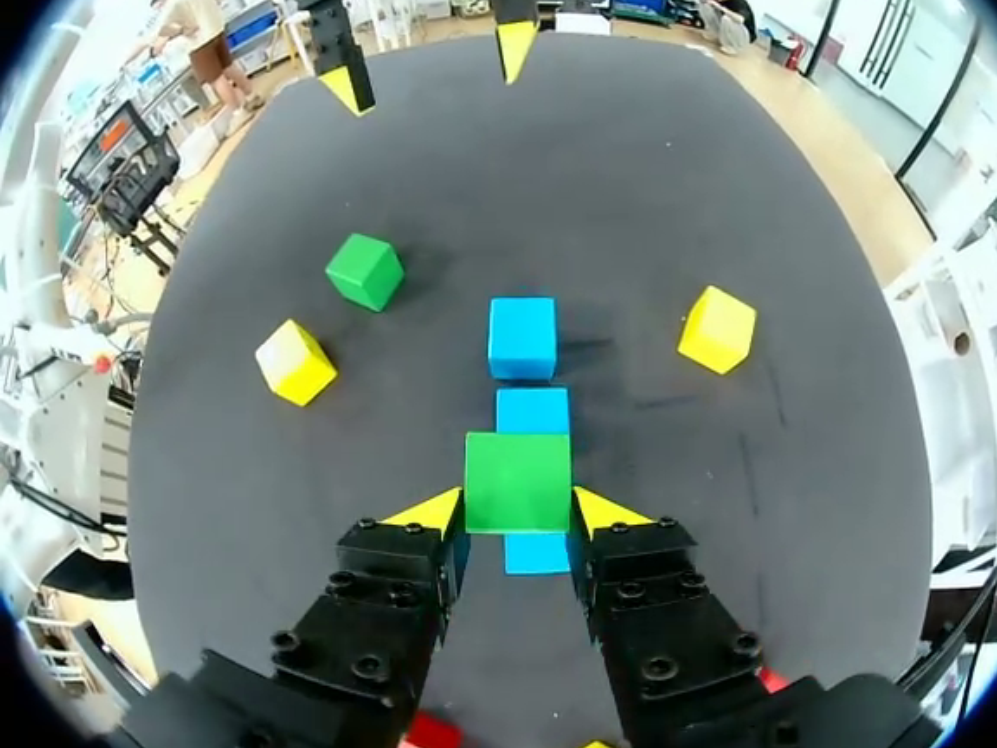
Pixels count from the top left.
The horizontal direction the yellow cube seen at <298, 371> must move in the image to reach the green cube seen at <516, 471> is right.
The horizontal direction the yellow cube seen at <298, 371> must move in the image to reach the blue cube seen at <521, 321> is right.
the on-screen vertical direction for getting the green cube seen at <516, 471> to the blue cube seen at <521, 321> is up
Along the camera's depth axis, the green cube seen at <516, 471> relative to the yellow cube seen at <298, 371> is closer.
Pushing the green cube seen at <516, 471> to the blue cube seen at <521, 321> moves it, in depth from the camera, farther
